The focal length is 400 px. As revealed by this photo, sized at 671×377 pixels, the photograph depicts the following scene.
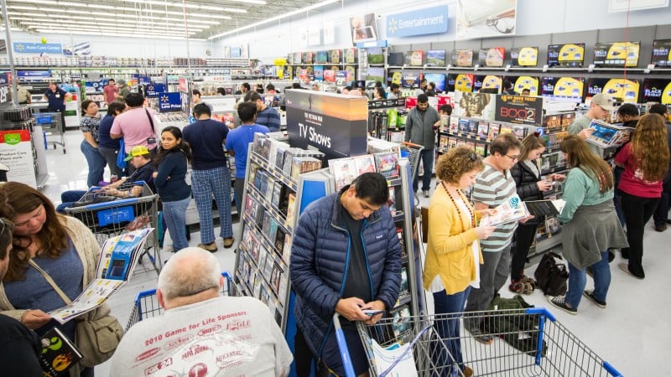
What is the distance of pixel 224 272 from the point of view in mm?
2400

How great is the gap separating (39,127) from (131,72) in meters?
13.3

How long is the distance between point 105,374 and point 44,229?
61.6 inches

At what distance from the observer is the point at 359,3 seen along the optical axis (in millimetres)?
18453

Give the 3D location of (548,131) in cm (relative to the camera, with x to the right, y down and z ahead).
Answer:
(273, -74, 511)

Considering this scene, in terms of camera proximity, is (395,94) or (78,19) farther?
(78,19)

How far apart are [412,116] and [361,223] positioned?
5166 mm

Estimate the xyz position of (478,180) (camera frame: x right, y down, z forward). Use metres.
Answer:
(1.14, -0.06, 3.16)

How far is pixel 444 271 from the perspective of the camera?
265 cm

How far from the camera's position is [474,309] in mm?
3275

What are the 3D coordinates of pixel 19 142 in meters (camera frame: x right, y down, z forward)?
(-4.76, -0.69, 6.00)

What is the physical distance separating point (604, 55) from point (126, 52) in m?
37.7

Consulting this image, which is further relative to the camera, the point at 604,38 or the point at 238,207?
the point at 604,38

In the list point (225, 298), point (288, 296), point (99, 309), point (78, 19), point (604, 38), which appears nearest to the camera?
point (225, 298)

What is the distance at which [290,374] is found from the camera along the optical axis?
2.67 metres

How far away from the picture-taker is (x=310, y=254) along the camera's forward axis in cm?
214

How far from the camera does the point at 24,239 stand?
6.41 ft

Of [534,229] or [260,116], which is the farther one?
[260,116]

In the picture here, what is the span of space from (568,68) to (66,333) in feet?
37.0

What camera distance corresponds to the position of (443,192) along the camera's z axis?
2.66 metres

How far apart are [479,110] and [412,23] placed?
10.1 metres

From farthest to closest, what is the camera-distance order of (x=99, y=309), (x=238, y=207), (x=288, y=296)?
(x=238, y=207), (x=288, y=296), (x=99, y=309)

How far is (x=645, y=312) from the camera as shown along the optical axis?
383 centimetres
